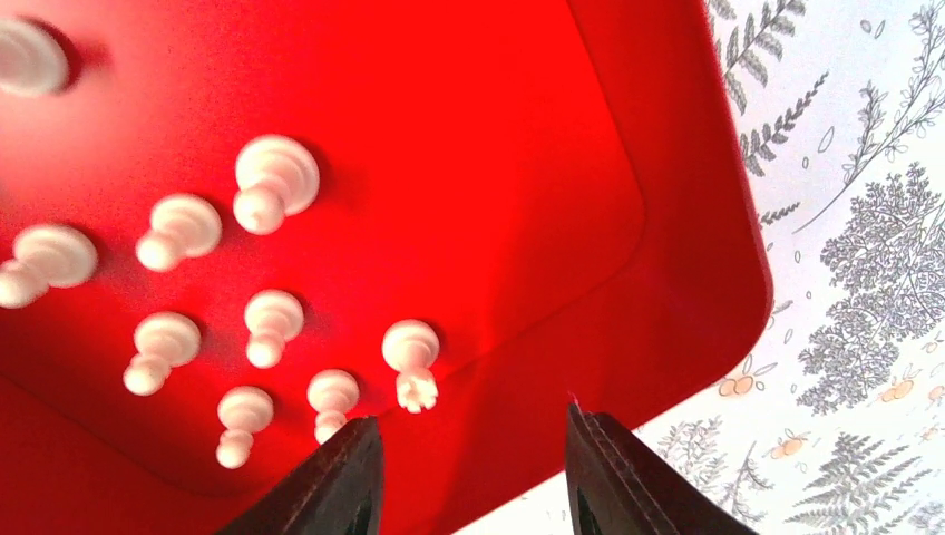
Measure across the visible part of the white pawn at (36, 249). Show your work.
Real size ≈ 1.5 cm
Edges: (28, 228), (51, 287)
Size in pixels = √((51 − 28)² + (287 − 228)²) = 63 px
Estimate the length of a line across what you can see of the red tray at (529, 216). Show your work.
Real size ≈ 16.0 cm
Edges: (99, 266), (766, 266)
Size in pixels = 766 − 99 = 667 px
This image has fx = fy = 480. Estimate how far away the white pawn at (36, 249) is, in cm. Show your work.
Distance = focal length × real size / size in pixels = 480 × 1.5 / 63 = 11.4 cm
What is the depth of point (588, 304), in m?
0.154
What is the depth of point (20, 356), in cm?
13.0
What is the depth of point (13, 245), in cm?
11.8
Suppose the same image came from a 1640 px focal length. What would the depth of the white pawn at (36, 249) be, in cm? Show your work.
Distance = focal length × real size / size in pixels = 1640 × 1.5 / 63 = 39.0 cm
